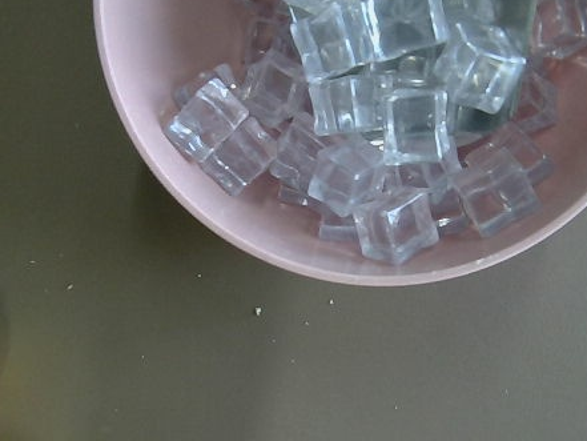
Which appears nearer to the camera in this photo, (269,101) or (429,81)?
(429,81)

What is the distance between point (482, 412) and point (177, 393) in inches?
6.16

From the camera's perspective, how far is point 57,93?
32.5cm

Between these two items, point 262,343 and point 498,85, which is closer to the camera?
point 498,85

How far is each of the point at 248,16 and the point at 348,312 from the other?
152 mm

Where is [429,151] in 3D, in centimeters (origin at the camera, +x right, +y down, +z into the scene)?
(4.9, -2.5, 22.3)

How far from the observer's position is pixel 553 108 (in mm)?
264

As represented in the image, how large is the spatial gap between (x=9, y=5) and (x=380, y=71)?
21.5cm

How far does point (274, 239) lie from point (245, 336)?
9.6 cm

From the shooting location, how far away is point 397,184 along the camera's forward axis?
9.29 inches

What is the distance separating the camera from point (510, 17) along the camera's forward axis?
22.2 centimetres

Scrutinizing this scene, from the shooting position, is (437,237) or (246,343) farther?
(246,343)

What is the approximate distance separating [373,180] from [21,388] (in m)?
0.223

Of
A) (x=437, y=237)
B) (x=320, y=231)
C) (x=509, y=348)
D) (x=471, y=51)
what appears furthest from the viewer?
(x=509, y=348)

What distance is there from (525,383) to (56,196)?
0.851 ft

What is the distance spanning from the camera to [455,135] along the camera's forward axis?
0.236 m

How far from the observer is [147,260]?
0.321 metres

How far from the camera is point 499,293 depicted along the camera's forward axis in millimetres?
308

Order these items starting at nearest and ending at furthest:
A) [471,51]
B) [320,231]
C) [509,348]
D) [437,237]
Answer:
[471,51], [437,237], [320,231], [509,348]

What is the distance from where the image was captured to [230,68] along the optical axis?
0.972ft

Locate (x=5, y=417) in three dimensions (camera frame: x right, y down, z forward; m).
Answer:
(-0.154, 0.106, 0.325)

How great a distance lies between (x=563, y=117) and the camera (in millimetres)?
259

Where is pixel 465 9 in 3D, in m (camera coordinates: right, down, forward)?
(0.061, -0.074, 0.222)
